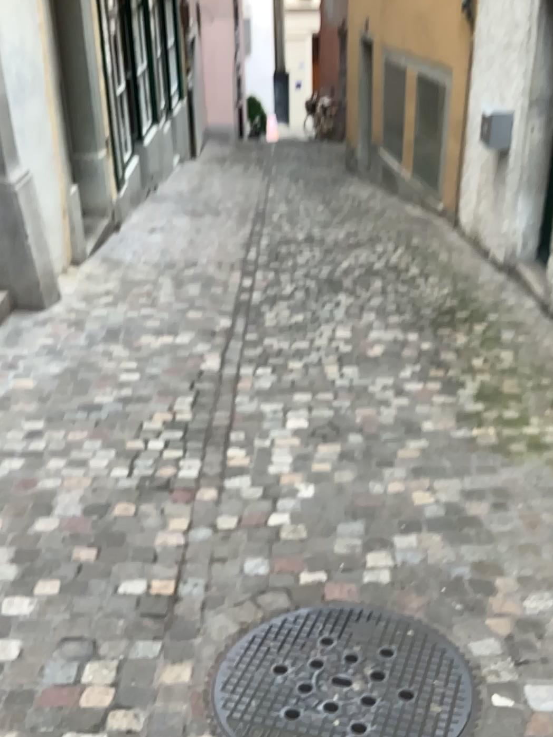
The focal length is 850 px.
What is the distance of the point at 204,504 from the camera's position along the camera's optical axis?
10.4ft

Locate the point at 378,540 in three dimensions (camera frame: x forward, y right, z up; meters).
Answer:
(2.93, 0.36, -0.60)

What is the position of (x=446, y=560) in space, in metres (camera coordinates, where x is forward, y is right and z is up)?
(2.79, 0.56, -0.64)

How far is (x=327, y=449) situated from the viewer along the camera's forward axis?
363cm

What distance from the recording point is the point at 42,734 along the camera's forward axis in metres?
2.09

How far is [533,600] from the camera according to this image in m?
2.54

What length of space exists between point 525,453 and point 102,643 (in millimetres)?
1937

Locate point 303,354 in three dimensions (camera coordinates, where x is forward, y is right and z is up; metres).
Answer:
(4.80, 0.15, 0.08)

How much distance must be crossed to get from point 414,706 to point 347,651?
280 mm

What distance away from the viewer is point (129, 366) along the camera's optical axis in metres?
4.62

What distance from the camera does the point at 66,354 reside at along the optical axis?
15.8ft

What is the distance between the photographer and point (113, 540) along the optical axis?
9.65 ft

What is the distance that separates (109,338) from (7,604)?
2.60 meters

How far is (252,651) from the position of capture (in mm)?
2388

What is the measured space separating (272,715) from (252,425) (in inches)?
72.8

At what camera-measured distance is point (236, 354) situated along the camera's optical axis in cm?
479
